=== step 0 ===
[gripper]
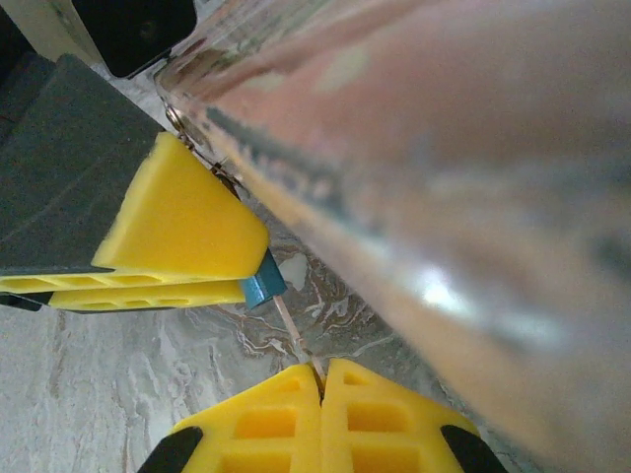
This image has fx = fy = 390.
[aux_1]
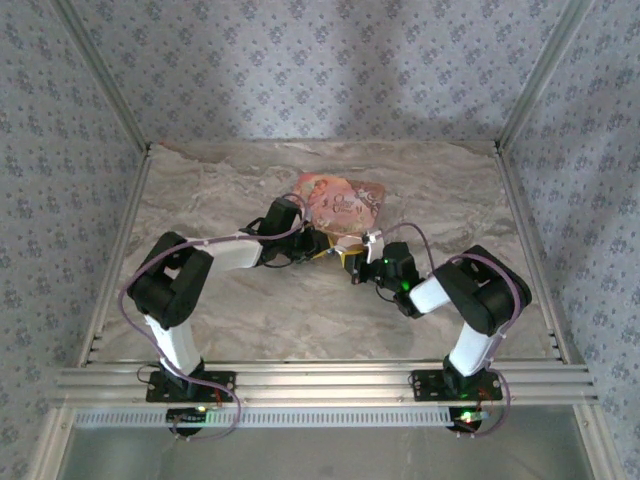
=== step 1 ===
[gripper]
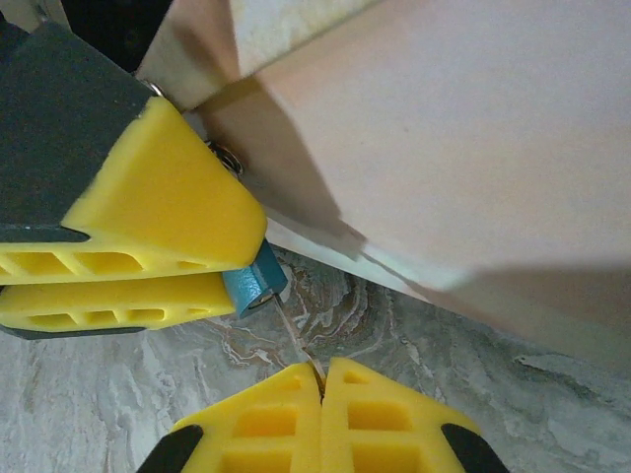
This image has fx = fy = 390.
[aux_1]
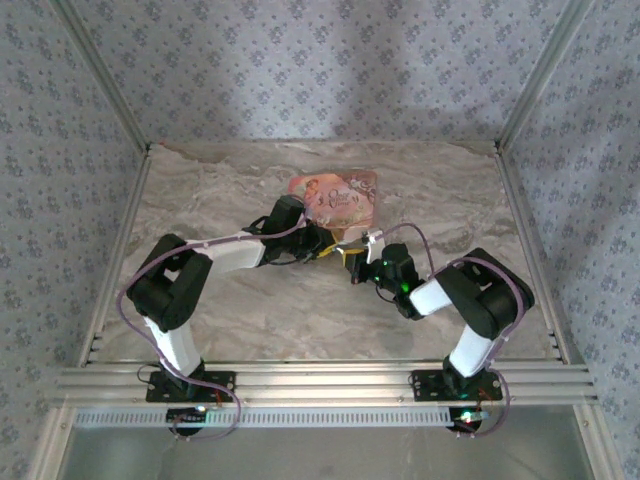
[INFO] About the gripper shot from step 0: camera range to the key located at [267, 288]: 9 cm
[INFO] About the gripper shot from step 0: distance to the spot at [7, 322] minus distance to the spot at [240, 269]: 22 cm
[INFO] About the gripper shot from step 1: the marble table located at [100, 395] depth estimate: 20 cm
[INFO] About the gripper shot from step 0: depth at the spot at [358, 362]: 14 cm
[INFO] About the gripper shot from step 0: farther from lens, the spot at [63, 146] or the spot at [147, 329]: The spot at [147, 329]
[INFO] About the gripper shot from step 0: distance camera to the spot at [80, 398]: 21 cm
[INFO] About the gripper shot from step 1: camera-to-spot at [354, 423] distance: 7 cm
